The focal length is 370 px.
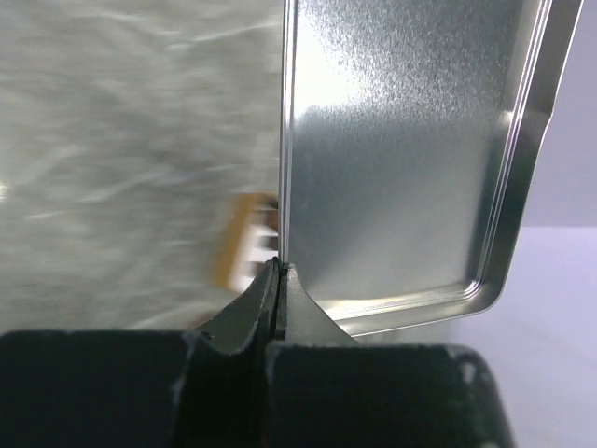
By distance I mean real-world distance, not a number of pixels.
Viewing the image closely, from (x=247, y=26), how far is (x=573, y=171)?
59.8 centimetres

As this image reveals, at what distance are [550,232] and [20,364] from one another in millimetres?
1013

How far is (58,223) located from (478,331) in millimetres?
874

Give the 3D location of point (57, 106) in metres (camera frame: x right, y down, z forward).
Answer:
(-0.204, -0.102, 0.308)

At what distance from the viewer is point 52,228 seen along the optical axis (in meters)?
0.306

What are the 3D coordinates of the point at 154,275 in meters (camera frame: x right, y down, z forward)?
(-0.144, 0.050, 0.368)

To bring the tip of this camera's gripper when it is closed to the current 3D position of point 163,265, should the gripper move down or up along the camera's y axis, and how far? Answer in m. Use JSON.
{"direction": "down", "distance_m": 0.023}

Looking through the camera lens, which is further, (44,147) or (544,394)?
(544,394)

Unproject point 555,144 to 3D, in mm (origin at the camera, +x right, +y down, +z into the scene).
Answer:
(423, -135, 591)

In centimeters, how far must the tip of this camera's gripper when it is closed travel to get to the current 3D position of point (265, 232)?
31.8

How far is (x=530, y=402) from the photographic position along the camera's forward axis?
0.741 m

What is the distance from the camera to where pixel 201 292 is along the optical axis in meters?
0.406

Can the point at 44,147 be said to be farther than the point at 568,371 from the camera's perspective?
No

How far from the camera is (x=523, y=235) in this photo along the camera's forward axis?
87.5cm

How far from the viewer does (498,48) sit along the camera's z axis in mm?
172

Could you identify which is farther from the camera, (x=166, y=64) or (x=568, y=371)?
(x=568, y=371)

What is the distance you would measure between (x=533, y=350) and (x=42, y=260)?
2.921 ft

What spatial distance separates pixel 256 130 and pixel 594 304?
0.765 m

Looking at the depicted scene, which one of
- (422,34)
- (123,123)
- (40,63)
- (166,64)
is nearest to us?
(422,34)

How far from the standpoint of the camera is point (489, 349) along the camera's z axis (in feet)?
2.715

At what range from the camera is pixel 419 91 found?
0.532ft

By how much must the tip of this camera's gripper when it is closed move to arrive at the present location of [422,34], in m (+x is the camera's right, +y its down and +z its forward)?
(0.059, -0.100, 0.006)

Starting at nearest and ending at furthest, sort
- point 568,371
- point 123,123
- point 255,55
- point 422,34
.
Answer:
point 422,34 < point 123,123 < point 255,55 < point 568,371

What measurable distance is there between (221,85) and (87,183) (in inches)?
7.40

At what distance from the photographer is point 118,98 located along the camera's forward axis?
0.342m

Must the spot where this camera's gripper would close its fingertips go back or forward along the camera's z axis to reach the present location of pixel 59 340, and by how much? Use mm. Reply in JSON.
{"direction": "back", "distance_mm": 115}

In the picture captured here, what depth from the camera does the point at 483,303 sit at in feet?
0.696
